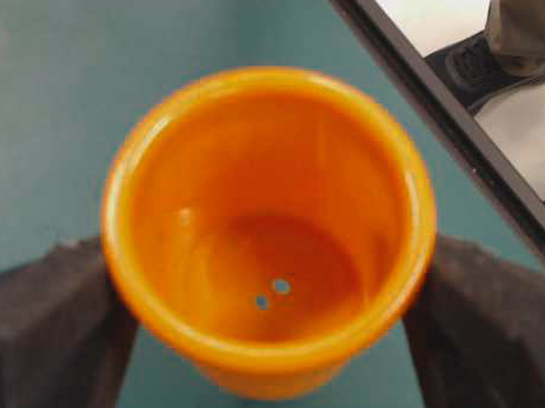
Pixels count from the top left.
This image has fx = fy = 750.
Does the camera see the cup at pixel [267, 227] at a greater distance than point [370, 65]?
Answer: no
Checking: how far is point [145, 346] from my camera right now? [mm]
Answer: about 209 millimetres
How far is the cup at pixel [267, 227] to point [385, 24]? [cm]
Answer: about 10.8 centimetres
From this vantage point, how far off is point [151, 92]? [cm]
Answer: about 24.2 centimetres
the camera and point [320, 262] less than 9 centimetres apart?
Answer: no
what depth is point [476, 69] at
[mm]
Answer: about 1058 millimetres
